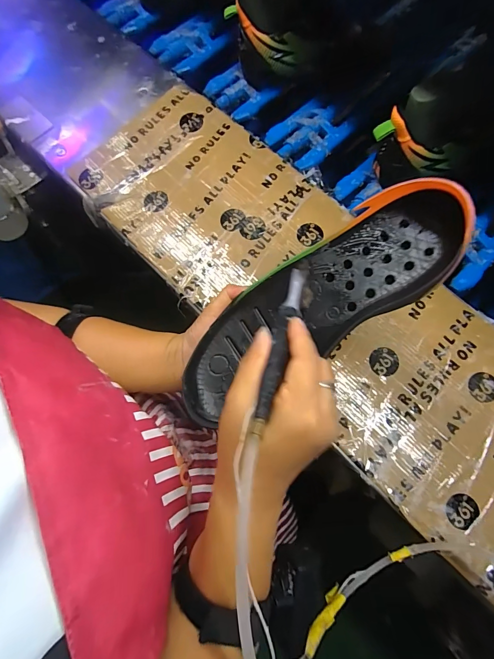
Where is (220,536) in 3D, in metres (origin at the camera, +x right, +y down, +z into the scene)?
(-0.017, 0.132, 0.220)

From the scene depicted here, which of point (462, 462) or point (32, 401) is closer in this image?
point (32, 401)

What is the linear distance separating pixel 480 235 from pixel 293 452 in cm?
45.3

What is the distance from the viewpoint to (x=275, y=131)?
553mm

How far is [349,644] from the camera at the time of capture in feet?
3.296

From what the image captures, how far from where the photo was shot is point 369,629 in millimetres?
999

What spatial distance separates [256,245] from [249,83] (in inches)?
12.88

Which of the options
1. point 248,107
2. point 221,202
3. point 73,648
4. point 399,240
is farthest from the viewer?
point 248,107

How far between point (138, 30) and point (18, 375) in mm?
730

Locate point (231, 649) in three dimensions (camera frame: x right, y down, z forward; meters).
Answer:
(-0.010, 0.211, 0.228)

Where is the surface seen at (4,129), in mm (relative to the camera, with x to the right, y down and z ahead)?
(-382, -315, 547)

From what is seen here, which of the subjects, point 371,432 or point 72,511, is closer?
point 72,511

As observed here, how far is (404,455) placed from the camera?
372mm

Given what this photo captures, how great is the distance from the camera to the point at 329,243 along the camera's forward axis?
301 millimetres

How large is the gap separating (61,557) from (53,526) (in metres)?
0.016

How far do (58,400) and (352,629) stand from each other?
123.0 centimetres

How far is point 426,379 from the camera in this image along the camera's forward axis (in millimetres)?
394

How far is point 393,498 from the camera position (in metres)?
0.364

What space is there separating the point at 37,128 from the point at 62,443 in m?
0.528

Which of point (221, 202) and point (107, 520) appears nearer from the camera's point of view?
point (107, 520)

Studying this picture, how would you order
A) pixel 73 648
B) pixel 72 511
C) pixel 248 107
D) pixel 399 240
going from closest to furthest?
pixel 73 648 < pixel 72 511 < pixel 399 240 < pixel 248 107

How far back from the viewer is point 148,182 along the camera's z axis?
0.482 meters

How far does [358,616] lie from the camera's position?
3.357ft
